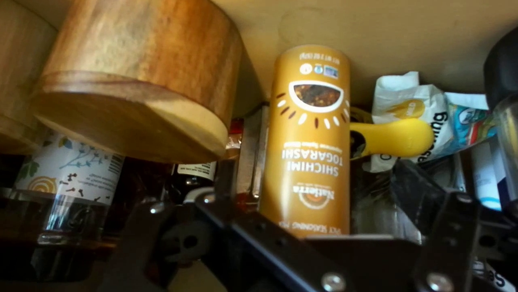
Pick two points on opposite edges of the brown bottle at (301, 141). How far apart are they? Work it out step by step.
Physical span ≈ 4.5 cm
Edges: (267, 141), (349, 141)
Span in pixels = 349 - 267 = 82 px
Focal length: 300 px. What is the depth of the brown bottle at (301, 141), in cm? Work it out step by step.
Depth = focal length * physical span / span in pixels = 300 * 4.5 / 82 = 16.5 cm
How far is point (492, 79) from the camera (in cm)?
15.3
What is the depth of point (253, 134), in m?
0.248
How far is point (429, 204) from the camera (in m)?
0.129
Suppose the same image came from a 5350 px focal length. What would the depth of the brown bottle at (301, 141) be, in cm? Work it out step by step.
Depth = focal length * physical span / span in pixels = 5350 * 4.5 / 82 = 293.6 cm
